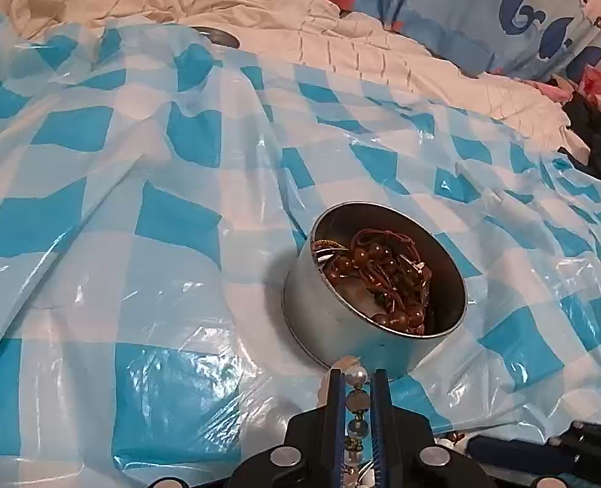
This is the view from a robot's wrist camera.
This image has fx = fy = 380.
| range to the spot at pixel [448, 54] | 90.9 centimetres |
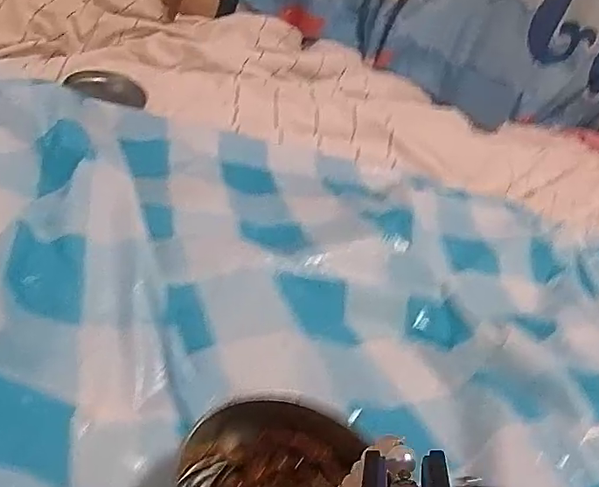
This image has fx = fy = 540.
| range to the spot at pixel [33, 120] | 36.3 centimetres |
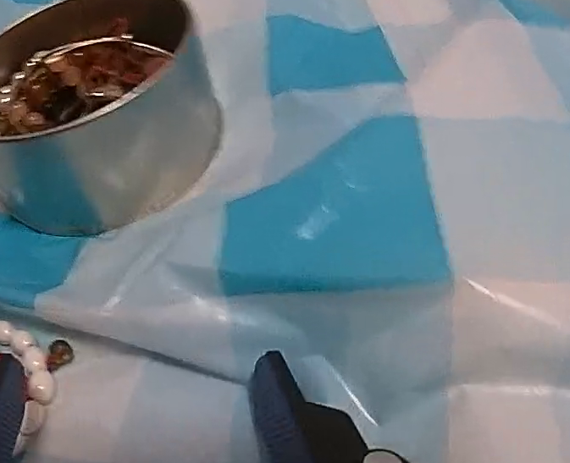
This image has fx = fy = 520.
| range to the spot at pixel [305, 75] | 20.5 centimetres |
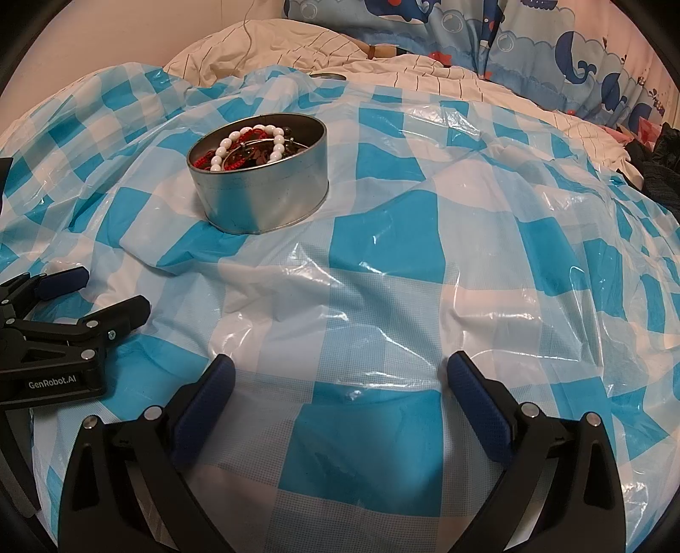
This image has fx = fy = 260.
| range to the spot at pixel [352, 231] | 12.2 centimetres |
